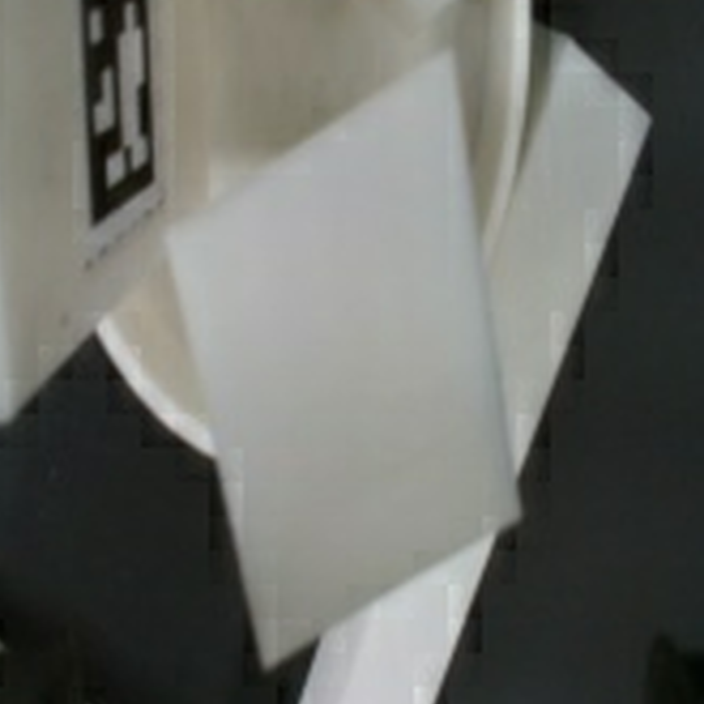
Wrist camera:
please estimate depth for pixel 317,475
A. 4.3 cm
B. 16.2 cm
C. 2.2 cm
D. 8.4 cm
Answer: D.
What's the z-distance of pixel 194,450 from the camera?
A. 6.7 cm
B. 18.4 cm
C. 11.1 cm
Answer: B.
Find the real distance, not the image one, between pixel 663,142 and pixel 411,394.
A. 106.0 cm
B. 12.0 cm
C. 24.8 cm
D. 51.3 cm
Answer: B.
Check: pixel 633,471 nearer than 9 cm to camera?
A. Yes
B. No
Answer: B.
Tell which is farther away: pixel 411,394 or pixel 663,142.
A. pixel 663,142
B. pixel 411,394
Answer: A.
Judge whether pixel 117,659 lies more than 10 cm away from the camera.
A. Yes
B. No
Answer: A.
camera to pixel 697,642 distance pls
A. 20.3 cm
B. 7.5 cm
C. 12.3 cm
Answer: A.
